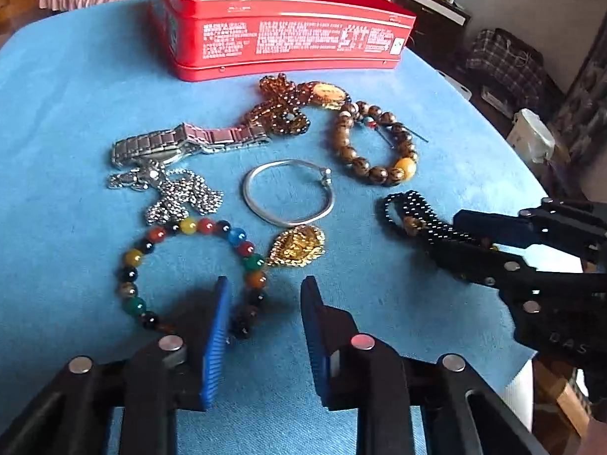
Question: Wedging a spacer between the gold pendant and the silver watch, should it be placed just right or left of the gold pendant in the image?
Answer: Left

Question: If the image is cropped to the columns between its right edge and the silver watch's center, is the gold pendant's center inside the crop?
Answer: Yes

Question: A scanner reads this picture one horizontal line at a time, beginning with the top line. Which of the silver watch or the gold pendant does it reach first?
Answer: The silver watch

